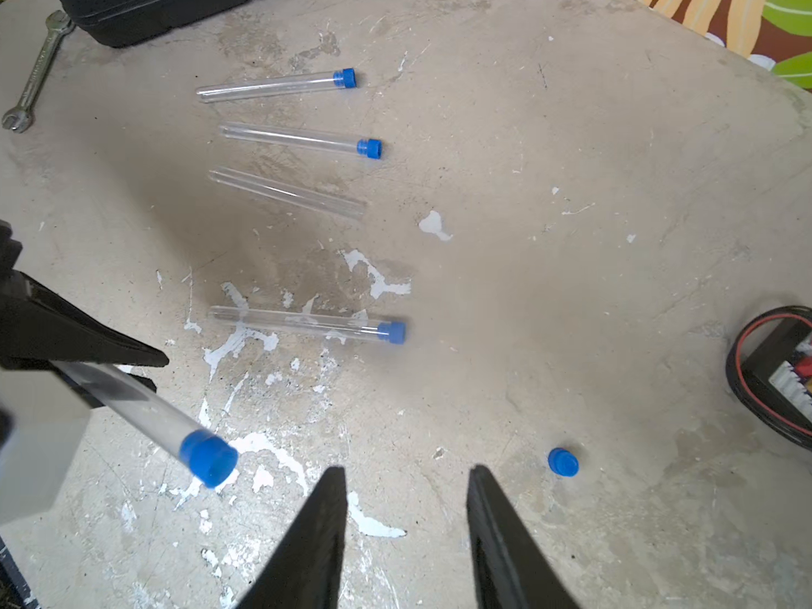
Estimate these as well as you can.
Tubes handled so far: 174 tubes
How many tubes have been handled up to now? 174 tubes
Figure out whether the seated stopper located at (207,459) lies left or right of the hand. Left.
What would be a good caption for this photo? A robot gripper holds up a capped clear tube while other tubes lie on a worn surface.
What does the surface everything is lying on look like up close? It is a dull grey-beige with scuffs and irregular pale patches.
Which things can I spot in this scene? Clear tubes, blue caps, a wrench, a black case, coiled wires and black gripper fingers
